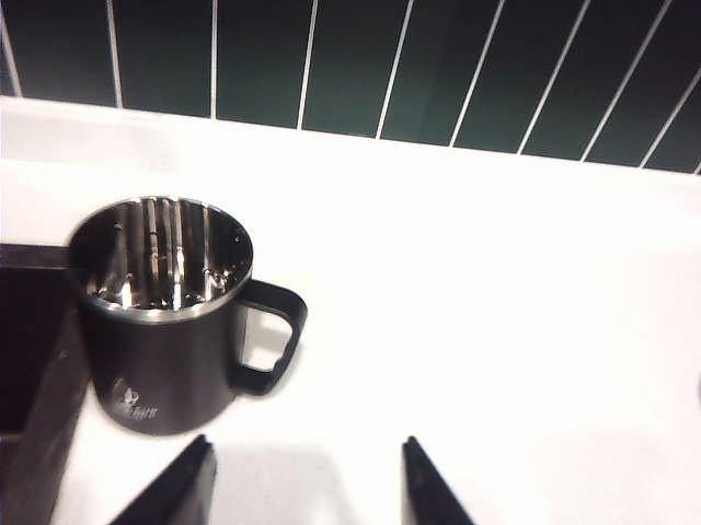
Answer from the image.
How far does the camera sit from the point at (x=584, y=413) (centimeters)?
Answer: 35.4cm
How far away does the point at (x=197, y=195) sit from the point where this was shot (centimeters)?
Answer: 45.5cm
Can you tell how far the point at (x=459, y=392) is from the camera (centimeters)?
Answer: 34.7cm
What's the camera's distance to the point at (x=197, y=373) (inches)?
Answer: 10.0in
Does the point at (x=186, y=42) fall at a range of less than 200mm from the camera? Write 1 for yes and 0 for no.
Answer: 0
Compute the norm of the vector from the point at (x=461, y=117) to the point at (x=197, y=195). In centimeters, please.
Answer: 26.2cm
